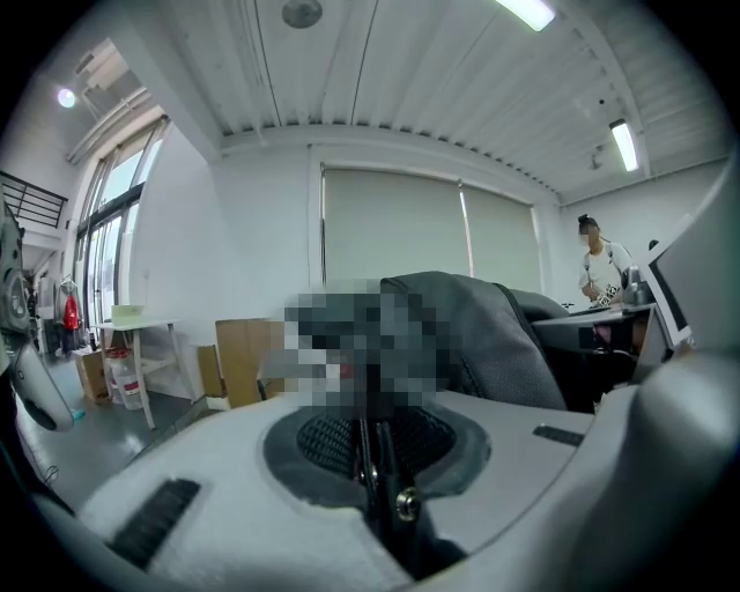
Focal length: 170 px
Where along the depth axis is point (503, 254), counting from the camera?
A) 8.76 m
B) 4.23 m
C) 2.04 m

C)

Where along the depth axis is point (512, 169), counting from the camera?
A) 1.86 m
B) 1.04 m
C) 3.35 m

A)

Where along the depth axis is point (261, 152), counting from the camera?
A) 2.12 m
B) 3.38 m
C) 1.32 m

C)

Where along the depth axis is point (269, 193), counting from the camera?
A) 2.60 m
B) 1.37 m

B)

